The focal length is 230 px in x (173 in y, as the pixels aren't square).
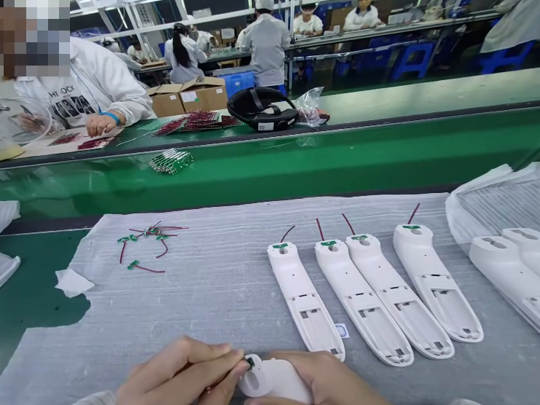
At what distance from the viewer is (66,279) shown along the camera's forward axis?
0.26m

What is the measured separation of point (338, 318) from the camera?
0.796 ft

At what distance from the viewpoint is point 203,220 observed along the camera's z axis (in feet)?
1.15

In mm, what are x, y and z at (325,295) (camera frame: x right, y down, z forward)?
(58, 133, 261)

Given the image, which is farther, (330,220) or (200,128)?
(200,128)

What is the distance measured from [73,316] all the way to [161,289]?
0.11 meters

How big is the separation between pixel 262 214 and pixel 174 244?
14.3cm

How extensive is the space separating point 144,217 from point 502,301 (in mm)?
446

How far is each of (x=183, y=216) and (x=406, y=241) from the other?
30.1 cm

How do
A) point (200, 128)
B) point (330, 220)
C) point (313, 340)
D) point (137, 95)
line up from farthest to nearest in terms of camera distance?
1. point (137, 95)
2. point (200, 128)
3. point (330, 220)
4. point (313, 340)

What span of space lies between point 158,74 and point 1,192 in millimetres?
3447

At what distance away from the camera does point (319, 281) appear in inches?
10.82

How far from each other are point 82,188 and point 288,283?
87.9 centimetres

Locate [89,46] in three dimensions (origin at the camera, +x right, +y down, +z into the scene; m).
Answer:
(-0.572, -0.667, 0.645)

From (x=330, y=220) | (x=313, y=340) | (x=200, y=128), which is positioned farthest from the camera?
(x=200, y=128)

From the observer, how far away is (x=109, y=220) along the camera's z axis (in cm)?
34.0

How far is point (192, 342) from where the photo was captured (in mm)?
140

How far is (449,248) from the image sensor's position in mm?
314

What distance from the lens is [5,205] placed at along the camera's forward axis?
1.088 ft

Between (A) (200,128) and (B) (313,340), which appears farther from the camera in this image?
(A) (200,128)

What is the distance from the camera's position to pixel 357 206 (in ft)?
1.19

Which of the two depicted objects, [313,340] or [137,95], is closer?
[313,340]

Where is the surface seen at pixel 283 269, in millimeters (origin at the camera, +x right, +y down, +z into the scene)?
(13, 103, 269)
